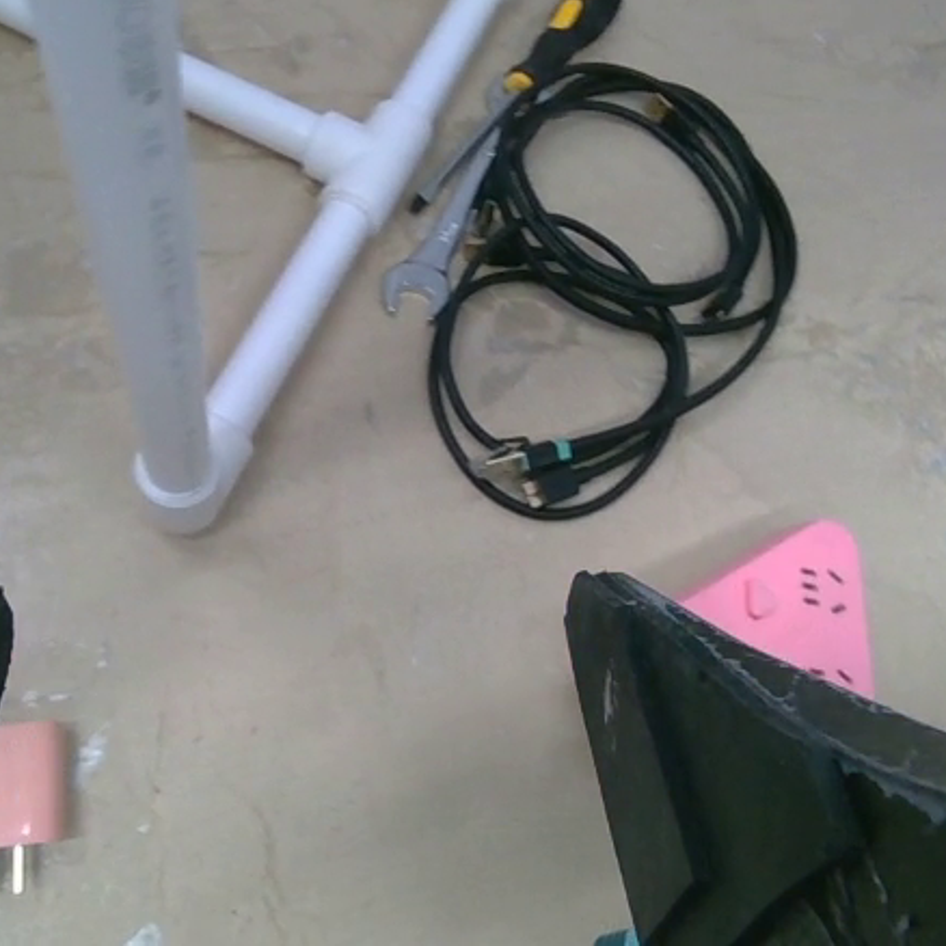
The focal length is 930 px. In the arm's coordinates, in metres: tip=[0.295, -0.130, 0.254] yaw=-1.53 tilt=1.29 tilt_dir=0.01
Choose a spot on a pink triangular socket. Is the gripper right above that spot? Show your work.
Pink triangular socket: pixel (787, 601)
Spot straight below the gripper: (267, 758)
Error right in the image ~ 0.209 m
Error up in the image ~ 0.059 m
Image right, in the arm's axes = (cos(yaw), sin(yaw)) = (cos(-1.53), sin(-1.53)) = (0.041, -0.999)
Image up, in the arm's axes = (-sin(yaw), cos(yaw)) = (0.999, 0.041)
Move = error right * image right + error up * image up = 0.209 * (0.041, -0.999) + 0.059 * (0.999, 0.041) = (0.068, -0.206) m
Goal = tip + move = (0.295, -0.130) + (0.068, -0.206) = (0.363, -0.336) m
Distance to move = sqrt(0.068**2 + (-0.206)**2) = 0.217 m
Lined up (within 0.02 m)? 0.217 >= 0.02, so no
